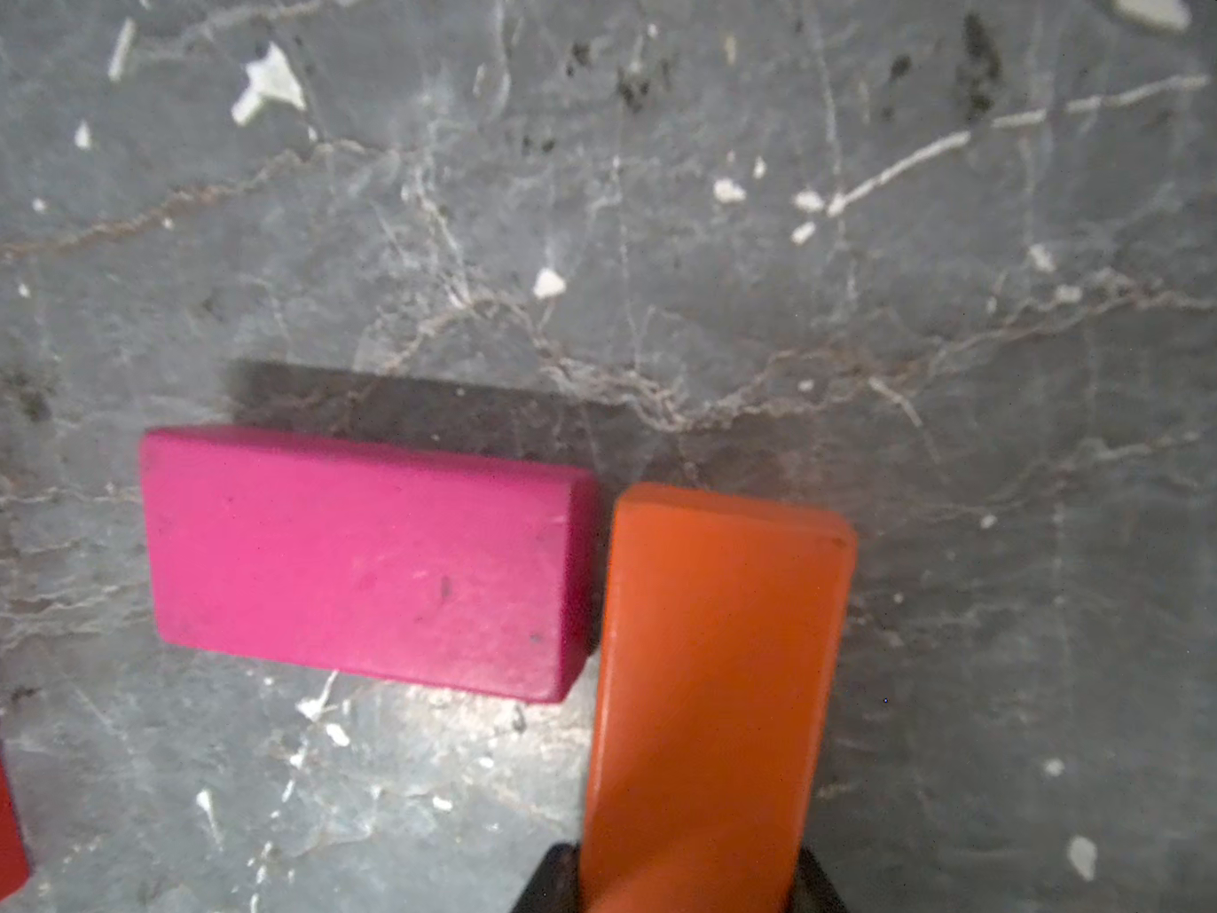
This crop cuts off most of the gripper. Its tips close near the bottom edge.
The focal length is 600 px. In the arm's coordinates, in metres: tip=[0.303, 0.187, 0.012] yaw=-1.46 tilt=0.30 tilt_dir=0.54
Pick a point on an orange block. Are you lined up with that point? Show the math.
Orange block: pixel (711, 720)
Spot straight below the gripper: (691, 874)
Error right in the picture: about 0.005 m
Error up in the picture: about 0.032 m
Picture right, in the arm's axes = (cos(yaw), sin(yaw)) = (cos(-1.46), sin(-1.46)) = (0.111, -0.994)
Picture up, in the arm's axes = (-sin(yaw), cos(yaw)) = (0.994, 0.111)
Move = error right * picture right + error up * picture up = 0.005 * (0.111, -0.994) + 0.032 * (0.994, 0.111) = (0.032, -0.001) m
Goal = tip + move = (0.303, 0.187) + (0.032, -0.001) = (0.335, 0.186) m
Distance to move = sqrt(0.032^2 + (-0.001)^2) = 0.032 m
Lined up (within 0.02 m)? 0.032 >= 0.02, so no
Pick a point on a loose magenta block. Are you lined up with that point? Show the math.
Loose magenta block: pixel (365, 557)
Spot straight below the gripper: (691, 874)
Error right in the picture: about -0.043 m
Error up in the picture: about 0.050 m
Picture right, in the arm's axes = (cos(yaw), sin(yaw)) = (cos(-1.46), sin(-1.46)) = (0.111, -0.994)
Picture up, in the arm's axes = (-sin(yaw), cos(yaw)) = (0.994, 0.111)
Move = error right * picture right + error up * picture up = -0.043 * (0.111, -0.994) + 0.050 * (0.994, 0.111) = (0.045, 0.048) m
Goal = tip + move = (0.303, 0.187) + (0.045, 0.048) = (0.348, 0.235) m
Distance to move = sqrt(0.045^2 + 0.048^2) = 0.066 m
Lined up (within 0.02 m)? 0.066 >= 0.02, so no
